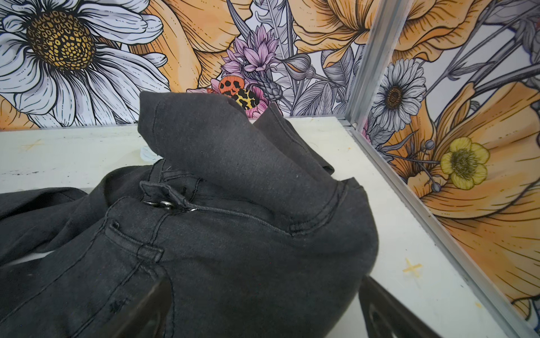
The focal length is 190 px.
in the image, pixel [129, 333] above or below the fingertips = Below.
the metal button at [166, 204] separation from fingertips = 14.1 cm.
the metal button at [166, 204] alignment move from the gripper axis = 9.7 cm to the left and 2.0 cm down.
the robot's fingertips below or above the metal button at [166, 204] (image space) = Below.
